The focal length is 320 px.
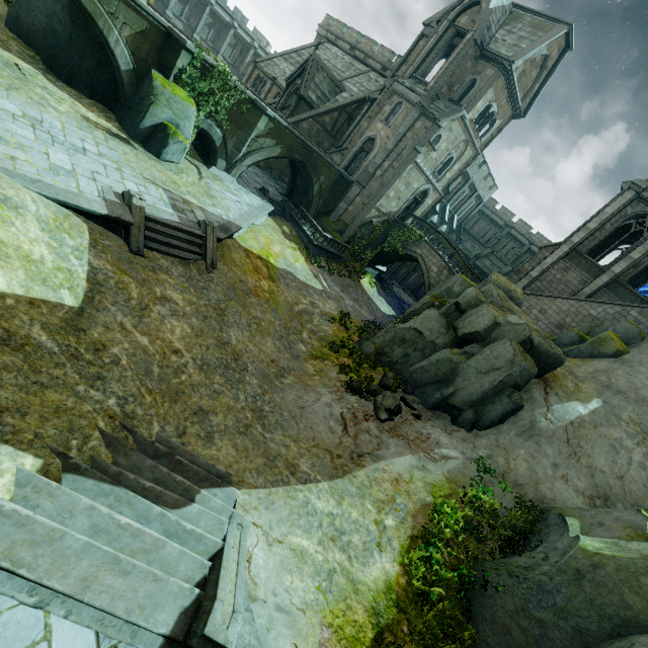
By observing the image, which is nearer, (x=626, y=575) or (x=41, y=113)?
(x=626, y=575)

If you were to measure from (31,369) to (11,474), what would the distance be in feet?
7.16

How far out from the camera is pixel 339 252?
91.7 ft

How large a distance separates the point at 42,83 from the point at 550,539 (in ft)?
82.6

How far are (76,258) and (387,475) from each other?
1113 cm

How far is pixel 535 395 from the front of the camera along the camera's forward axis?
13242 mm

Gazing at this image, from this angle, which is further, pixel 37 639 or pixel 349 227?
pixel 349 227

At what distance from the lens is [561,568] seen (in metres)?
7.62

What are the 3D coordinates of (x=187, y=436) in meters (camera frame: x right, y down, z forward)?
(-3.34, 2.77, 7.94)

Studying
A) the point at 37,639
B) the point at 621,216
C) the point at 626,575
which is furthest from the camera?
the point at 621,216

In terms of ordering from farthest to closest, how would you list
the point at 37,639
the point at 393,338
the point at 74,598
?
the point at 393,338 > the point at 74,598 > the point at 37,639

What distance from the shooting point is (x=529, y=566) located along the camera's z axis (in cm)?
838

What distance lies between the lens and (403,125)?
25984 millimetres

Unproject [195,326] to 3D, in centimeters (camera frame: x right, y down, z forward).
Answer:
(-426, 8, 1077)

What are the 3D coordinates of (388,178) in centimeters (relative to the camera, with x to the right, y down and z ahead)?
(539, -1218, 2716)

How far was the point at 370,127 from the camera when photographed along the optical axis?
28.4 meters

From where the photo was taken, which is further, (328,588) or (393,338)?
(393,338)

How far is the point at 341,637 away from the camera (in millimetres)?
6562

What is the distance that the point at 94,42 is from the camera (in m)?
14.9

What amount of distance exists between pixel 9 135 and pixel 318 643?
15.8 m

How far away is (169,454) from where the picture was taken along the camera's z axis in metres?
7.05

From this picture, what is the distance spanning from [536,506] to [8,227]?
16.7 metres

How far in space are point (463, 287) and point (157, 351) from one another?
2055cm
